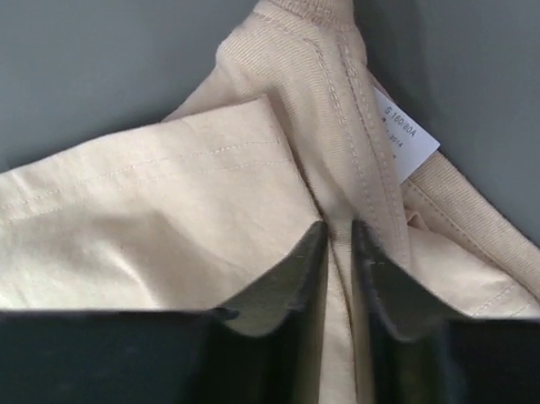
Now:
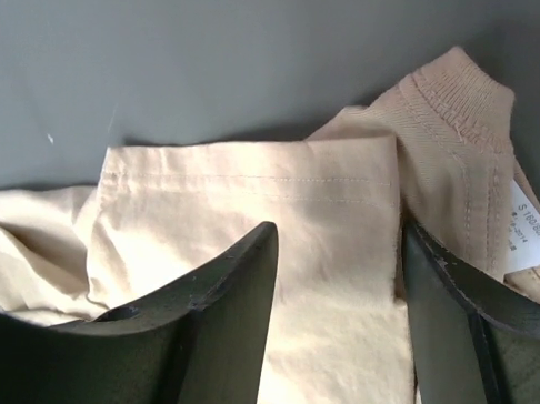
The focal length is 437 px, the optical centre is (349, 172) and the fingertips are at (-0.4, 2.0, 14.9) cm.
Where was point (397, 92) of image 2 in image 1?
[255, 15]
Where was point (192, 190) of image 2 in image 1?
[75, 200]
